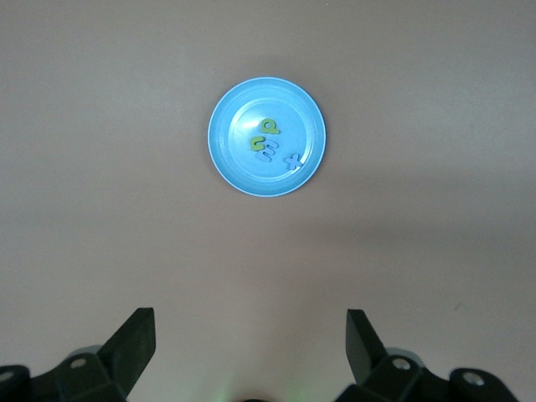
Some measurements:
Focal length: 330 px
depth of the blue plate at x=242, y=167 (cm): 58
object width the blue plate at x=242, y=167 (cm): 20
